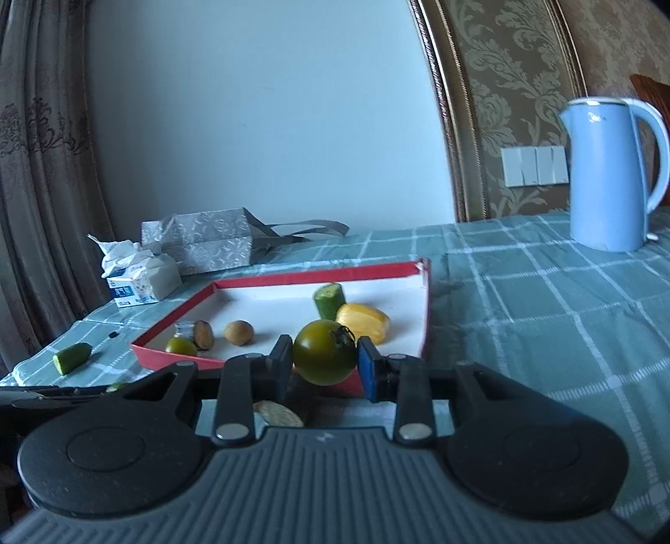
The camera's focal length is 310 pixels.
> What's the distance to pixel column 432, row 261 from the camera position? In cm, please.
44.4 centimeters
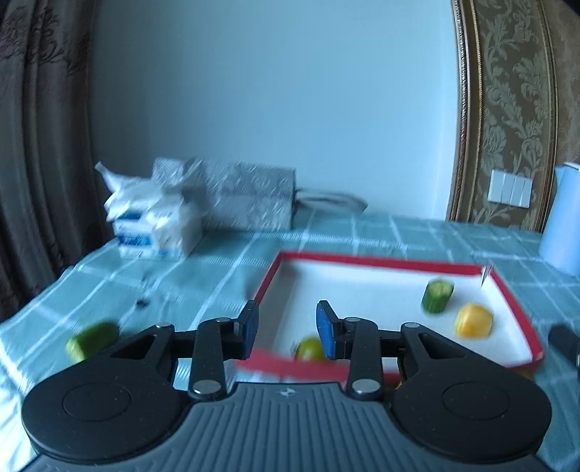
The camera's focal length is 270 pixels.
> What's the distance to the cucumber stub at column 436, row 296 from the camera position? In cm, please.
27.3 centimeters
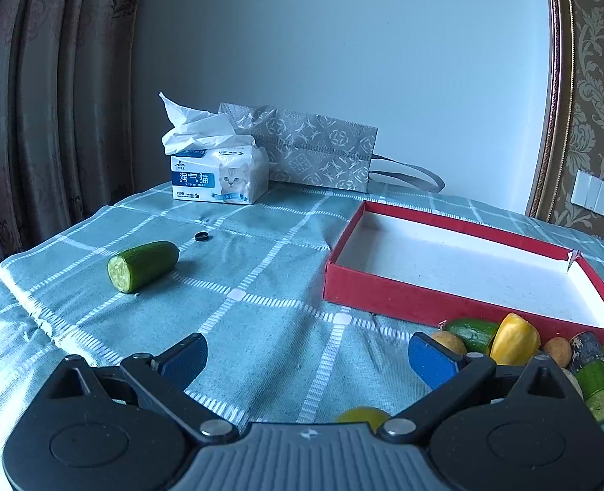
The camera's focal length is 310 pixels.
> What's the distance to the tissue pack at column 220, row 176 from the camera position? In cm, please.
41.9 centimeters
